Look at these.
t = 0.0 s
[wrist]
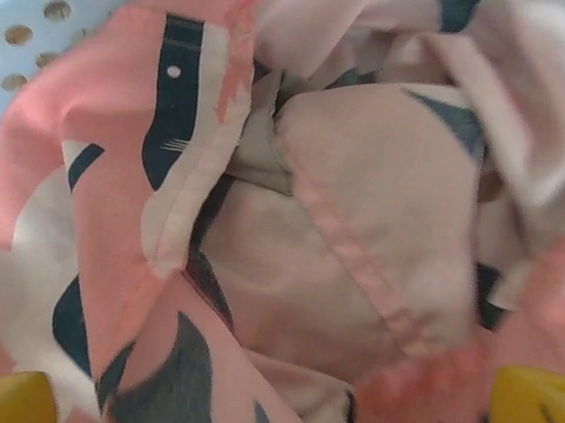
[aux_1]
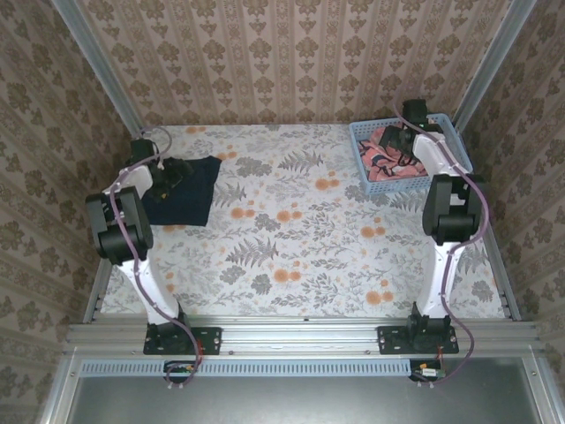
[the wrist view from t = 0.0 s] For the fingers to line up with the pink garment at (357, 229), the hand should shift 1.0 inches to the right.
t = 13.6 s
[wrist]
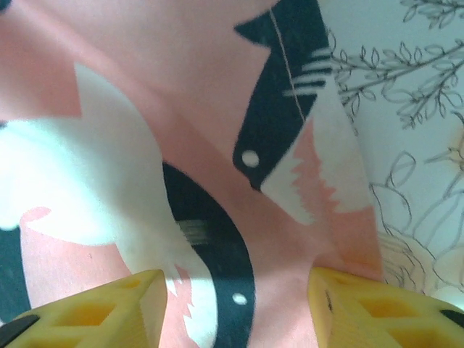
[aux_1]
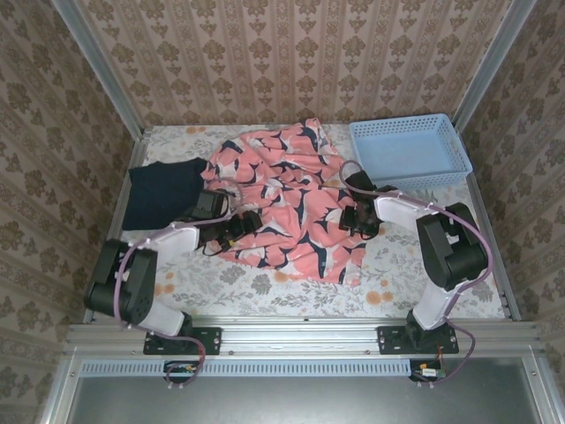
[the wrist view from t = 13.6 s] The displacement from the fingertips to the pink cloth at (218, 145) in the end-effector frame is 0.2 inches to the left, 1.7 inches up and 0.5 inches forward.
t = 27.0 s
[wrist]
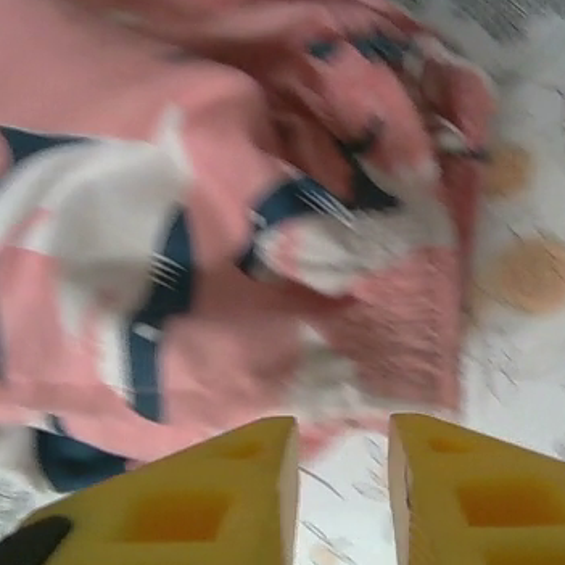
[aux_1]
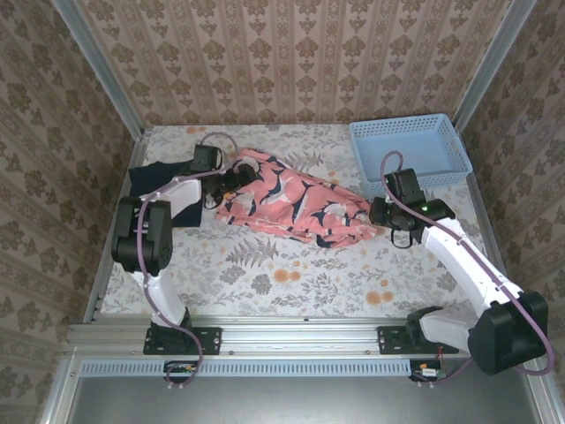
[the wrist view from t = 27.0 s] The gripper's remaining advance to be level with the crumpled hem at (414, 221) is 3.8 inches.
